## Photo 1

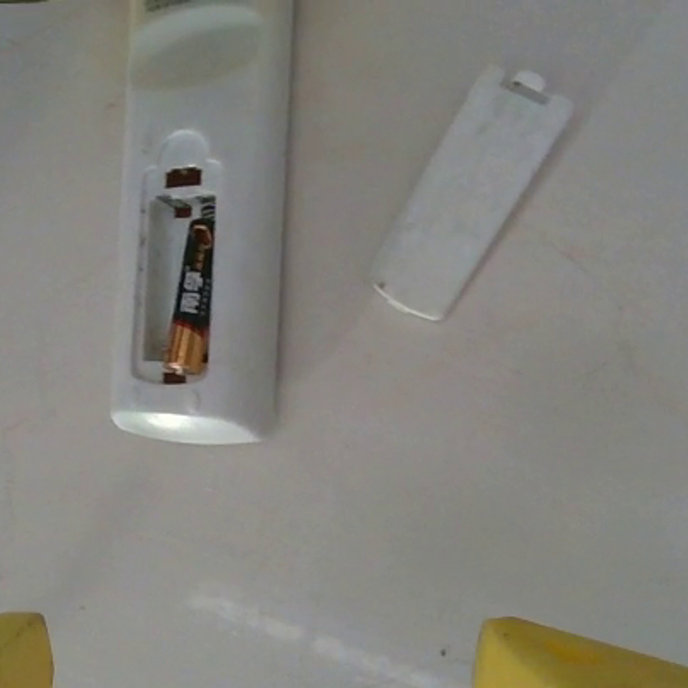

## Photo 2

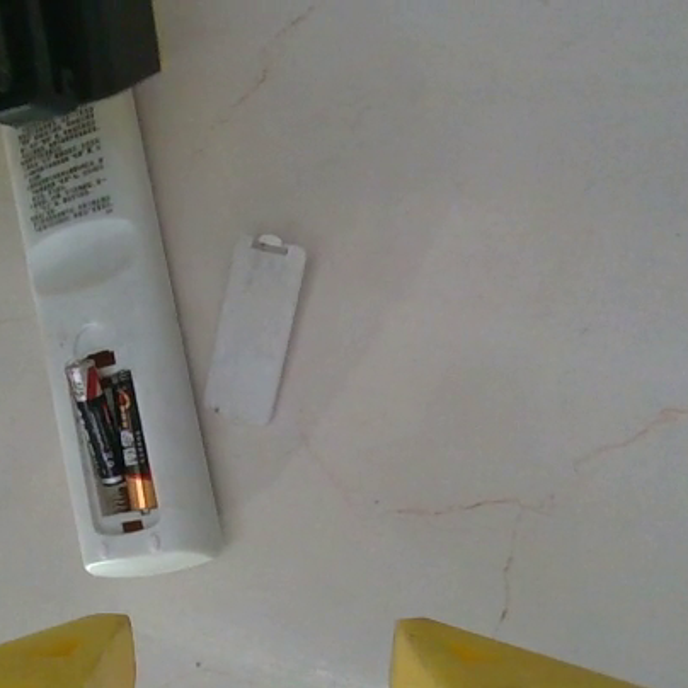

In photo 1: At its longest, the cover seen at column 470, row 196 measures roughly 64 mm.
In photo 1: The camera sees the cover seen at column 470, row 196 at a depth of 166 mm.
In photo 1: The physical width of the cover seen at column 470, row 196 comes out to 24 mm.
